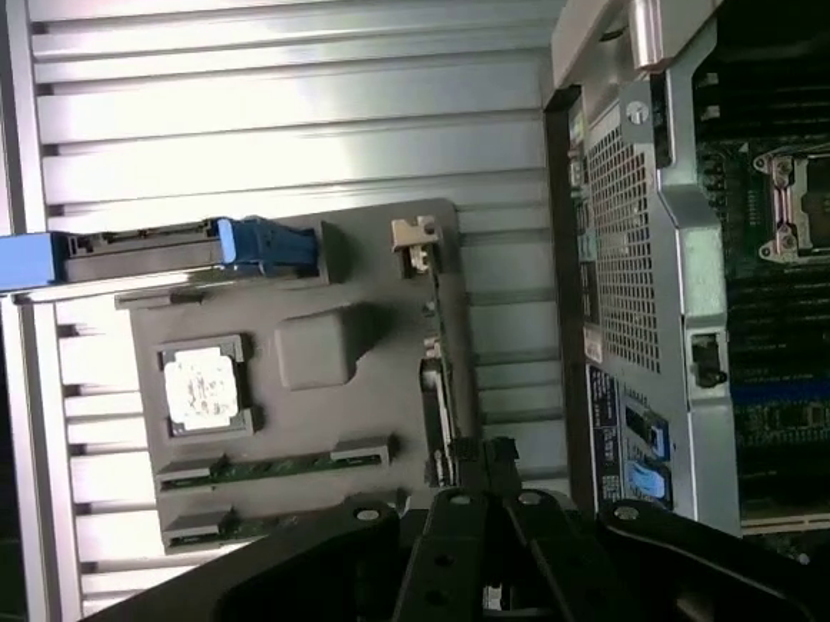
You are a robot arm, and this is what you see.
the square silver processor chip at (202, 386) distance from viewpoint: 35.0 cm
true width of the square silver processor chip at (202, 386): 4.5 cm
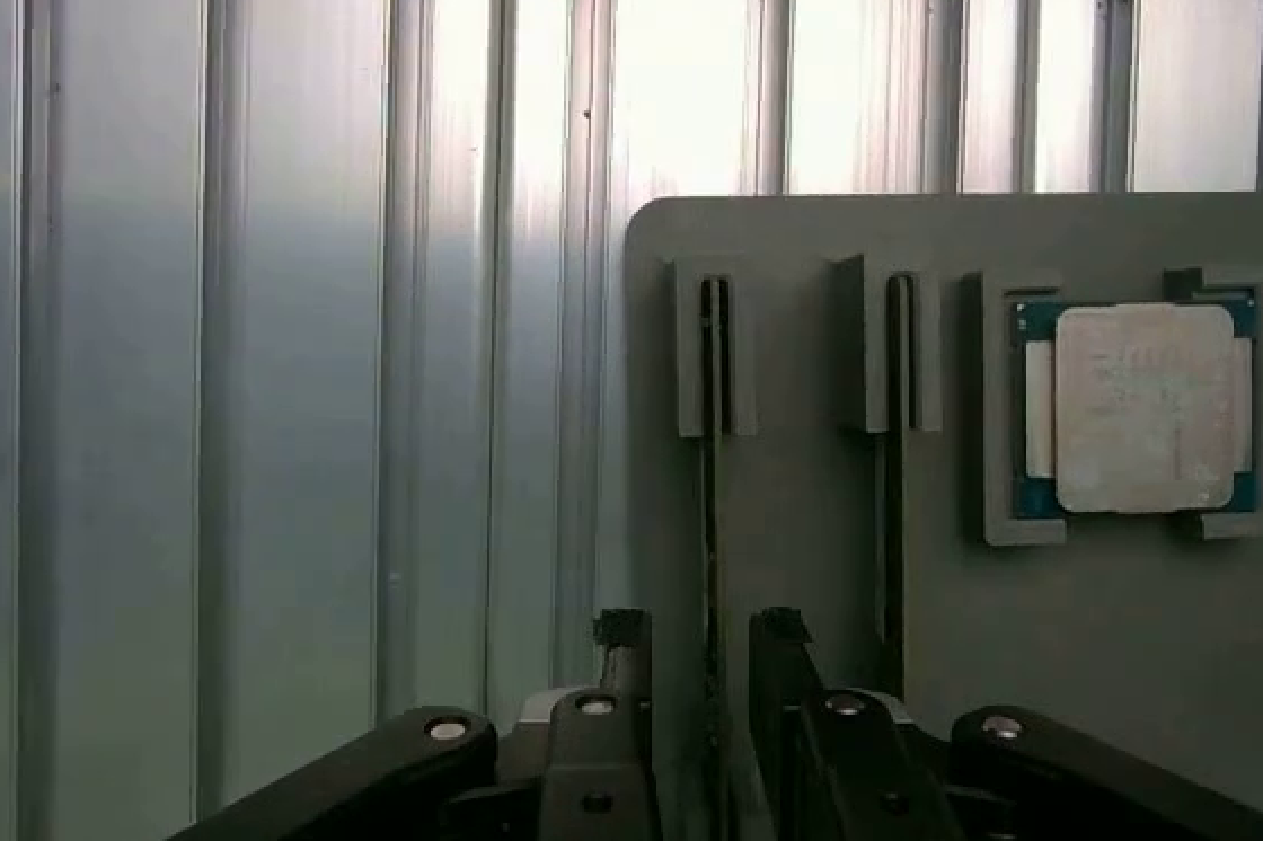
the grey plastic holder block at (1200, 652) distance from viewpoint: 19.8 cm
true width of the square silver processor at (1144, 393): 3.8 cm
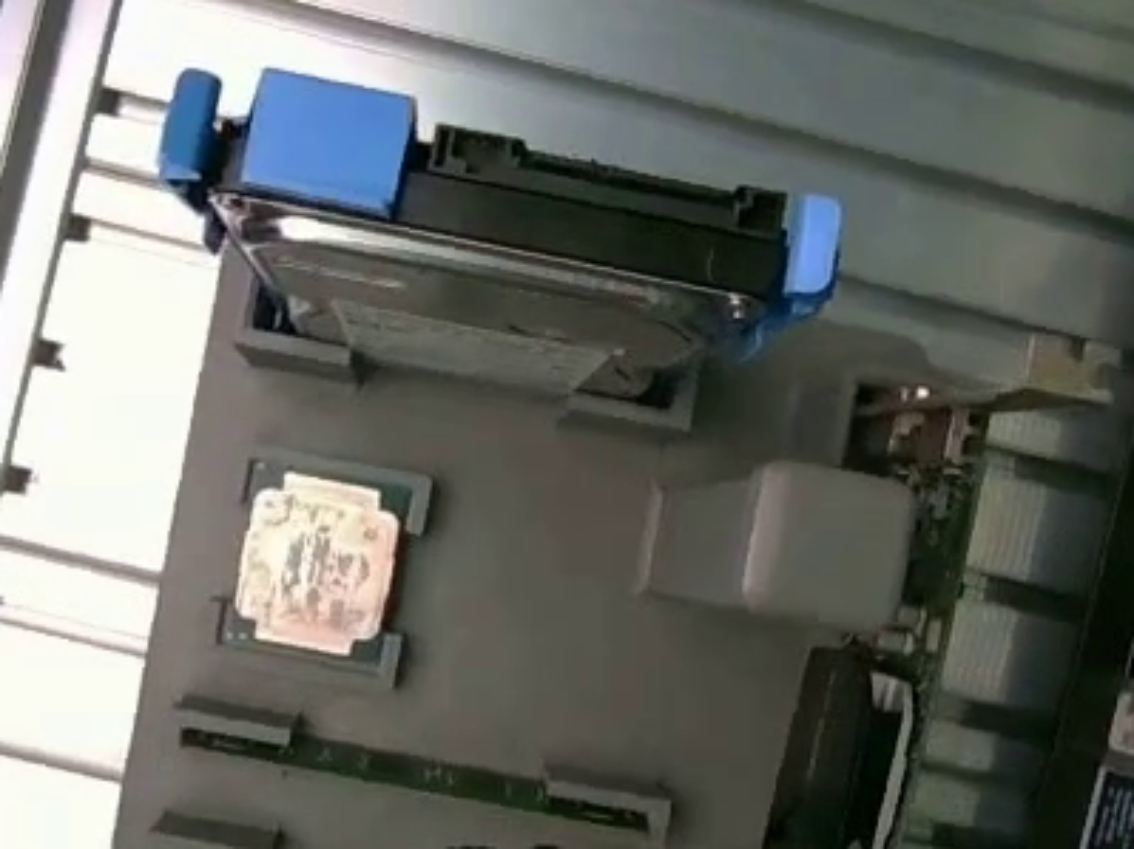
the square silver processor chip at (319, 552) distance from viewpoint: 32.4 cm
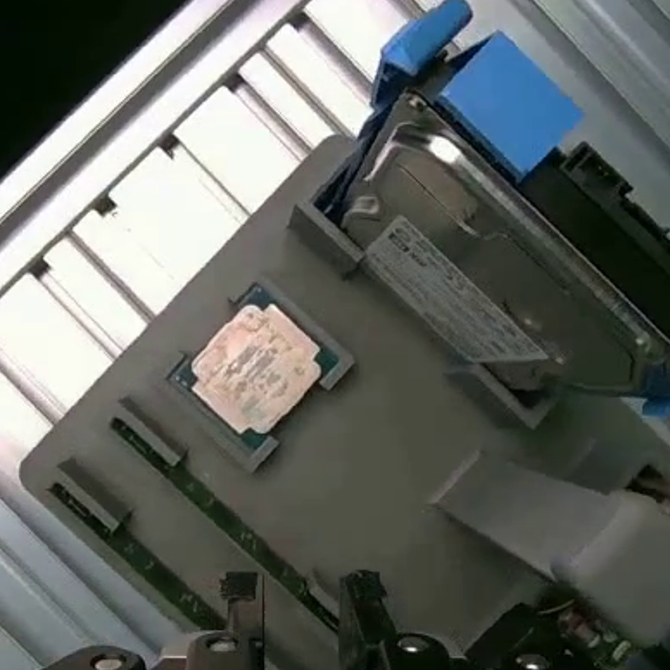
the square silver processor at (256, 368) distance from viewpoint: 28.1 cm
